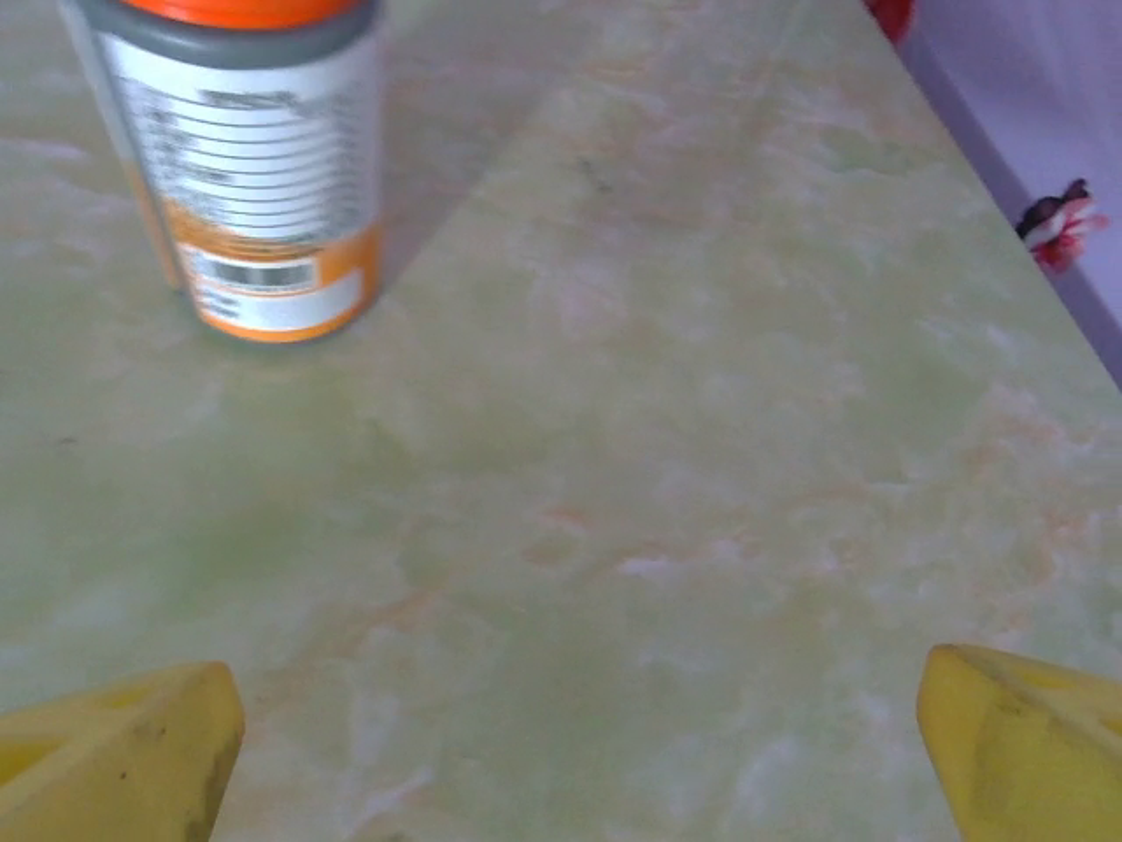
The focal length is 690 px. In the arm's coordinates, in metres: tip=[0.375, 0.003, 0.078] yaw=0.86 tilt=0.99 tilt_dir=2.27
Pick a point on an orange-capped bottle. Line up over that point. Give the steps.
Orange-capped bottle: at (239, 104)
Going straight down, the gripper lands at: (509, 742)
Gap right in the picture ≈ -0.060 m
Gap up in the picture ≈ 0.090 m
Picture right, in the arm's axes = (cos(yaw), sin(yaw)) = (cos(0.86), sin(0.86)) = (0.652, 0.758)
Picture up, in the arm's axes = (-sin(yaw), cos(yaw)) = (-0.758, 0.652)
Move = gap right × picture right + gap up × picture up = -0.060 × (0.652, 0.758) + 0.090 × (-0.758, 0.652) = (-0.107, 0.013) m
Goal = tip + move = (0.375, 0.003) + (-0.107, 0.013) = (0.268, 0.016) m
Length of the move = √((-0.107)² + 0.013²) = 0.108 m
Lined up before the move (within 0.02 m)? 0.108 ≥ 0.02, so no
